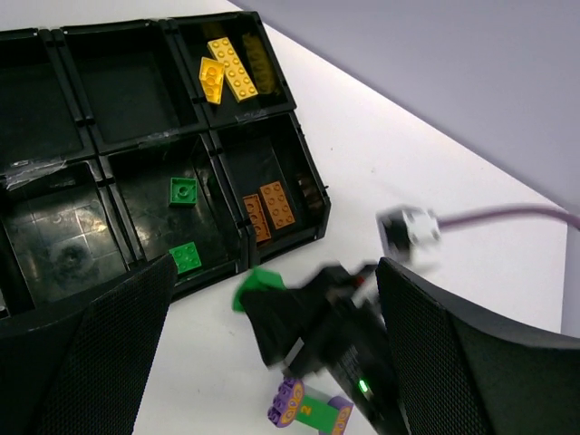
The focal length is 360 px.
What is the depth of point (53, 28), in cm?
36.7
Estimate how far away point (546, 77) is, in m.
0.503
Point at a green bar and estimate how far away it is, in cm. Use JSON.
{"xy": [317, 414], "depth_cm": 45.8}
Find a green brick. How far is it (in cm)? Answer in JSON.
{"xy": [186, 256], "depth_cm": 43.2}
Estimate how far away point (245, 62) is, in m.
0.517
